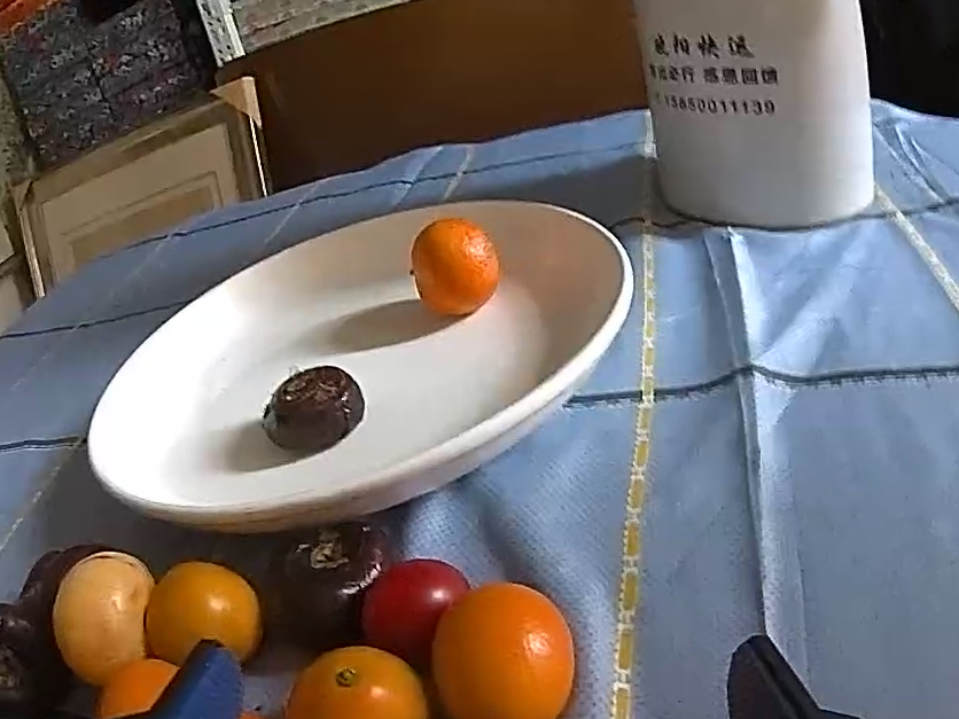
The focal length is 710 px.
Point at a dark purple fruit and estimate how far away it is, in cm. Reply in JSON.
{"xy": [313, 406], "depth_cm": 27.1}
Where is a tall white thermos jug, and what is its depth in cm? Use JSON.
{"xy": [755, 0], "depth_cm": 28.8}
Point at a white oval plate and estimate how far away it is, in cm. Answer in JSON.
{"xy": [210, 388], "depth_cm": 35.0}
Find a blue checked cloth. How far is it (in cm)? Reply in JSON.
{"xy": [882, 479], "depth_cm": 20.7}
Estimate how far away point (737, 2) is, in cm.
29.2
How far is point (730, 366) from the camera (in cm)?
27.0
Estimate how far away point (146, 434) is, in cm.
30.7
